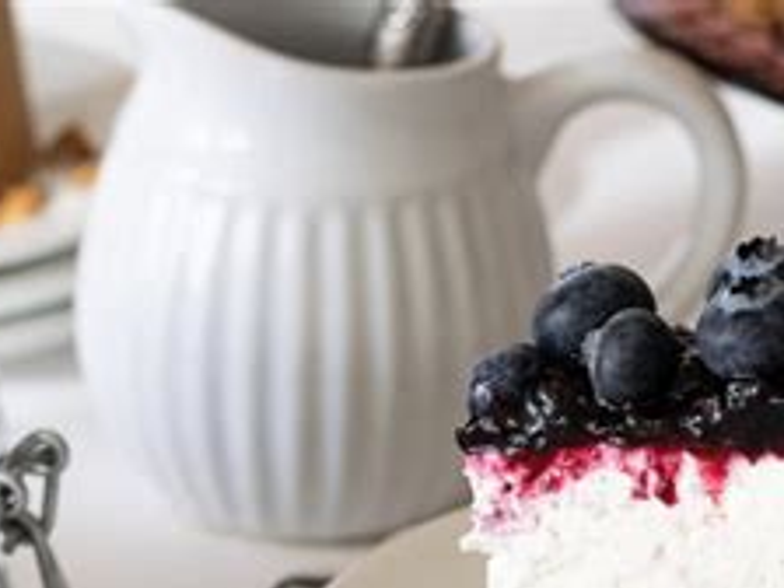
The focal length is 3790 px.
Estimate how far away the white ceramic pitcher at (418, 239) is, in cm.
66.5
